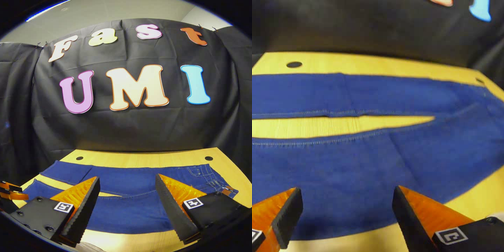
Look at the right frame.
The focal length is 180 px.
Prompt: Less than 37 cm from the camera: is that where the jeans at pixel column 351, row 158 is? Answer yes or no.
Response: yes

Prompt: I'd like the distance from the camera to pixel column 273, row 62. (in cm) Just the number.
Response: 52.3

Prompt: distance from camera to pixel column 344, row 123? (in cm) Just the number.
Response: 36.2

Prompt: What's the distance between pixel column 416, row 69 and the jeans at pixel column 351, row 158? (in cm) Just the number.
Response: 55.5

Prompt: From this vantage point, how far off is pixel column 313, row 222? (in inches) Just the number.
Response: 7.5

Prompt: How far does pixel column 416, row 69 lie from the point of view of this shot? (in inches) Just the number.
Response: 27.3

